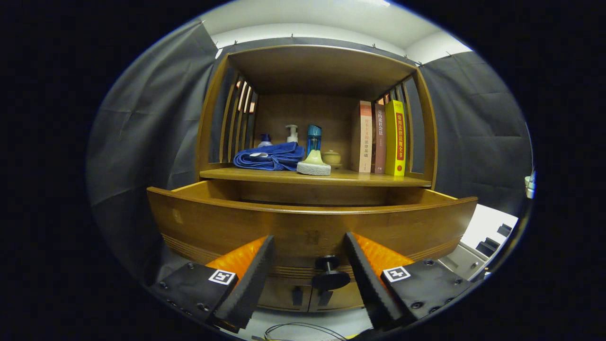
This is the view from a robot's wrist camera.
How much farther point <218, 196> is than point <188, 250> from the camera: 0.179m.
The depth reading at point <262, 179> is 0.296m.
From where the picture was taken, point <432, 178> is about 0.288m away.
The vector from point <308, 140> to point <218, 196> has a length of 0.410m.
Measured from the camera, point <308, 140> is 0.599m away.
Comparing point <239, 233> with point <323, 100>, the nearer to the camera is point <239, 233>.
